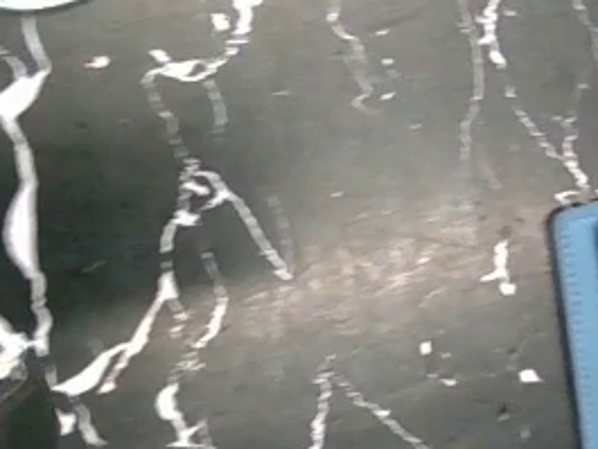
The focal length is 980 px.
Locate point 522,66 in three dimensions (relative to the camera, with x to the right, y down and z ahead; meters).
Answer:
(0.063, -0.044, 0.273)

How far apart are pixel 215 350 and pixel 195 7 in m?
0.091

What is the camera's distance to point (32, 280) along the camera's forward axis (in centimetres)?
25.5

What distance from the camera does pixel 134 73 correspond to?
0.828ft

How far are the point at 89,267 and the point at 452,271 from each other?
3.97 inches

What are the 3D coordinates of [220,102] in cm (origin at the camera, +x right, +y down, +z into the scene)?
(-2.0, -3.1, 25.8)

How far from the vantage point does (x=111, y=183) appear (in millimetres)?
255

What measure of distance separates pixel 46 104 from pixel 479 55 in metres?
0.116

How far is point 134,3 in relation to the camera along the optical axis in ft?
0.819

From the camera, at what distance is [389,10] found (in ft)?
0.862

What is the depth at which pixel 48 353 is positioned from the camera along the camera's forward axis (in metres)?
0.259

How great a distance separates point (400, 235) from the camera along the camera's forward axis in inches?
10.76

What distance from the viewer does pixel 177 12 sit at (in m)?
0.252

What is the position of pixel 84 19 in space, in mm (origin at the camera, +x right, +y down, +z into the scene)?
(-53, -51, 248)

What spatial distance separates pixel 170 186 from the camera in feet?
0.848

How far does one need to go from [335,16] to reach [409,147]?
0.041 metres

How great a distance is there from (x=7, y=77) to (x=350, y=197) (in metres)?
0.093

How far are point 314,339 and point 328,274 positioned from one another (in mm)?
19
